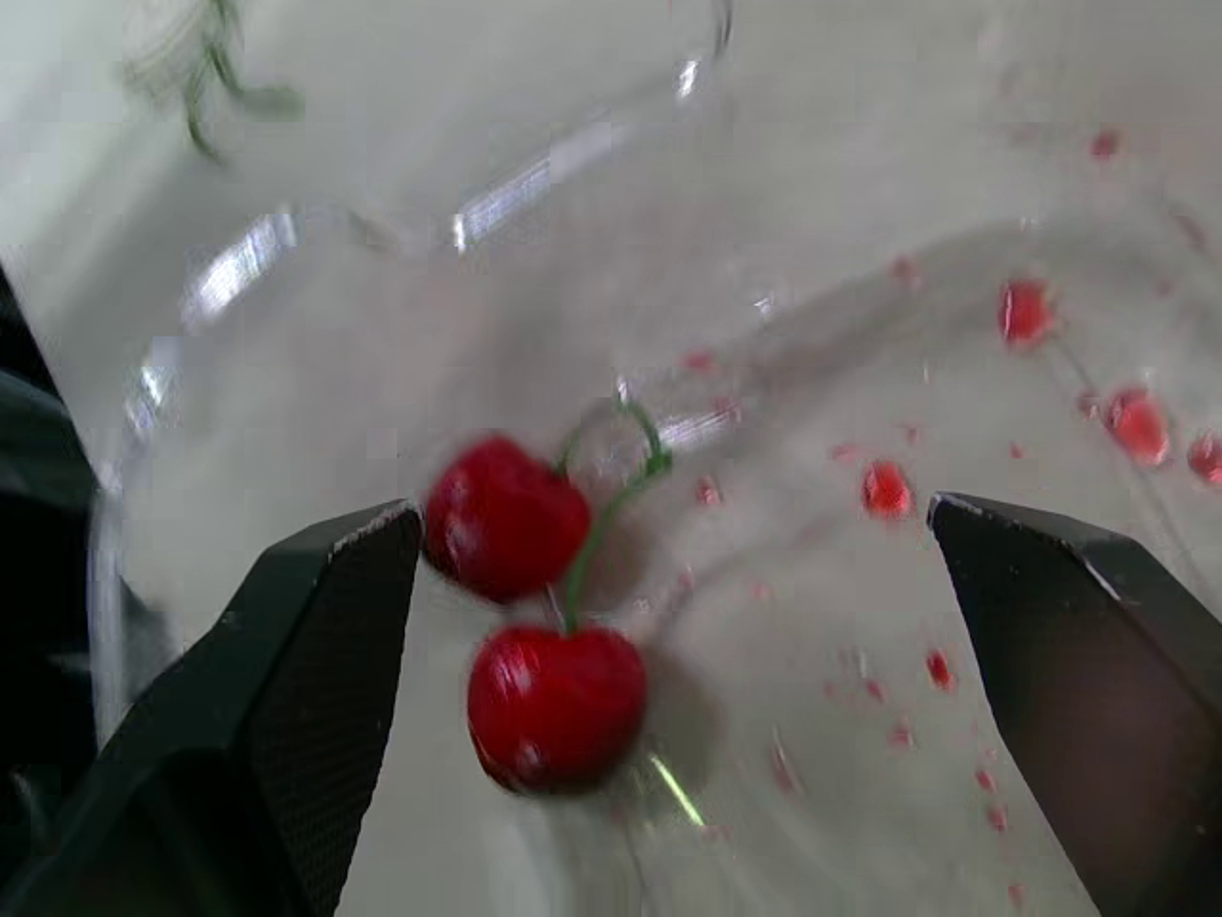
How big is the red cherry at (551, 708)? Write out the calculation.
Real size ≈ 3.1 cm
Opposite edges: (468, 708), (644, 708)
Size in the image = 644 - 468 = 176 px
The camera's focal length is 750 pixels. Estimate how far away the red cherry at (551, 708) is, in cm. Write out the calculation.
Depth = focal length × real size / size in the image = 750 × 3.1 / 176 = 13.2 cm
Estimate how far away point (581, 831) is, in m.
0.144
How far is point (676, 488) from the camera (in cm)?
14.6
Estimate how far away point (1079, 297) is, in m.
0.119
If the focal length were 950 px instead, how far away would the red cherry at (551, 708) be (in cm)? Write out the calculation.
Depth = focal length × real size / size in the image = 950 × 3.1 / 176 = 16.7 cm
